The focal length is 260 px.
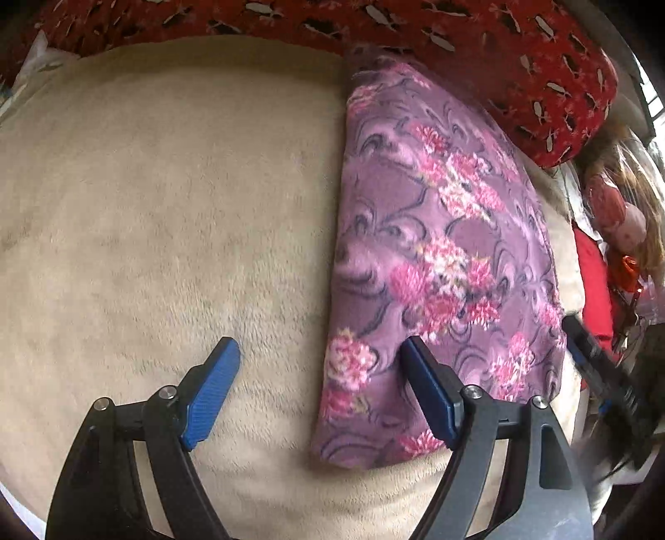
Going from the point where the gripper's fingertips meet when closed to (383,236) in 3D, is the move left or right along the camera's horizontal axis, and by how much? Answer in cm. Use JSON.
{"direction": "right", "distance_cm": 2.7}

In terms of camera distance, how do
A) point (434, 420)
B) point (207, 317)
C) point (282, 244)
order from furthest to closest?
point (282, 244) → point (207, 317) → point (434, 420)

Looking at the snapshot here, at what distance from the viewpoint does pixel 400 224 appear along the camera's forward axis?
0.354 ft

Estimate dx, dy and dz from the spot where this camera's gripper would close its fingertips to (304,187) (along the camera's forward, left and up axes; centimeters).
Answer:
(0.1, 0.9, 8.0)

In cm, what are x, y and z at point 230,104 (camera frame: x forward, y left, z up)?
(13.2, 5.8, 10.9)

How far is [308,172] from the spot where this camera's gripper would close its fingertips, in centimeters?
9.1

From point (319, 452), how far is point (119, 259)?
12.6 cm

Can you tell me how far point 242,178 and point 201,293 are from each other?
6.1 centimetres

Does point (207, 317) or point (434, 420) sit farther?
point (207, 317)

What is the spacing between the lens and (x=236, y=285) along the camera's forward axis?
0.106 metres

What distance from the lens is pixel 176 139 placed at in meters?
0.119

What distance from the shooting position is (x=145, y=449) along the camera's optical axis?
77 millimetres

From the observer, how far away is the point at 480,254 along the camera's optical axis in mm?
118

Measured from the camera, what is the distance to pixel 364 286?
0.333ft

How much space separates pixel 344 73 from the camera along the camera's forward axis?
0.581 ft

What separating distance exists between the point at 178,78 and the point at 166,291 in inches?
6.45

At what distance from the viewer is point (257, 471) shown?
3.50 inches

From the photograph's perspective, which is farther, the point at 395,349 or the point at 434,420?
the point at 395,349

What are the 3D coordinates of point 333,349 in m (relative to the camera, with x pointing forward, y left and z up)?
(0.100, -0.005, -0.031)

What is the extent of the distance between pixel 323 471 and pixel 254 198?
0.138 meters

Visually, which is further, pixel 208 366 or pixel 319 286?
pixel 319 286

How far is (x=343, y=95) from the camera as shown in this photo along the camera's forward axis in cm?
16.4

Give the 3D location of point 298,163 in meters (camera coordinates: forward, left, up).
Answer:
(0.135, 0.013, 0.061)

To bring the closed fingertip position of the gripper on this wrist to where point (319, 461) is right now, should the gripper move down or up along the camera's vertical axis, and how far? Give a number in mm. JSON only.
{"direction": "down", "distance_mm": 54}

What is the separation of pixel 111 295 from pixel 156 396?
58 millimetres

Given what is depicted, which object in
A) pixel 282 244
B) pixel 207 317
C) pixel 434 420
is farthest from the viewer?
pixel 282 244

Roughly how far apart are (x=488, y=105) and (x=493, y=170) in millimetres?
236
